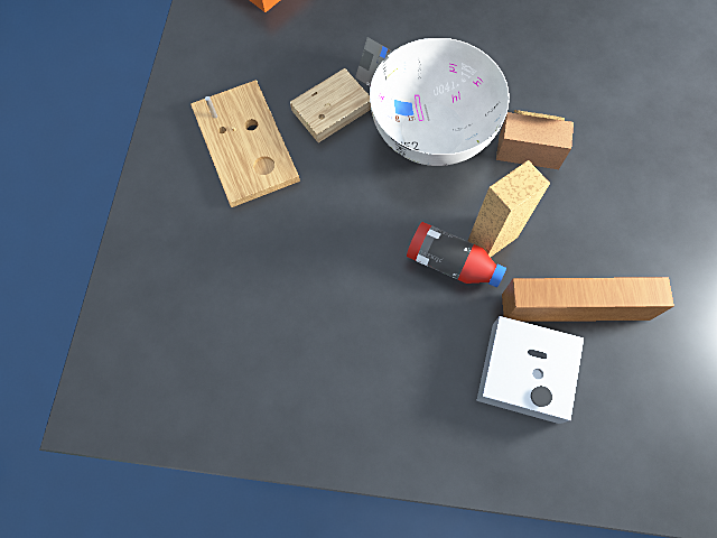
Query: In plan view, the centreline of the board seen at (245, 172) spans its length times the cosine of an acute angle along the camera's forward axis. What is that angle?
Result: 20 degrees
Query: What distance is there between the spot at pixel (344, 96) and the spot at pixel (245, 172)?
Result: 19.4 cm
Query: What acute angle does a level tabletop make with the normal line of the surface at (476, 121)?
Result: 46 degrees
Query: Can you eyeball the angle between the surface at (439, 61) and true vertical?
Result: 22 degrees
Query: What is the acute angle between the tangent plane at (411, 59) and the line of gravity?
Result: 17 degrees
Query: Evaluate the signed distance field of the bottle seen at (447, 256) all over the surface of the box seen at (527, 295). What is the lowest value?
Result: 1.1 cm
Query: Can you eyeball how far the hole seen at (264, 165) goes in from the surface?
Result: 0.7 cm
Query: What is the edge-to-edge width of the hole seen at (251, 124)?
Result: 2.1 cm
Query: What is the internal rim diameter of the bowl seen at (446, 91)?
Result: 19.5 cm
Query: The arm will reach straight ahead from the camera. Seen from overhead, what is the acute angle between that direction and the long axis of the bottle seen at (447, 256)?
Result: 60 degrees
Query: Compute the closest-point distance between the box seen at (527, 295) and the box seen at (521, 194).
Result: 5.4 cm
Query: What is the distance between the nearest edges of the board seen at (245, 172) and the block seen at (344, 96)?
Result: 3.3 cm
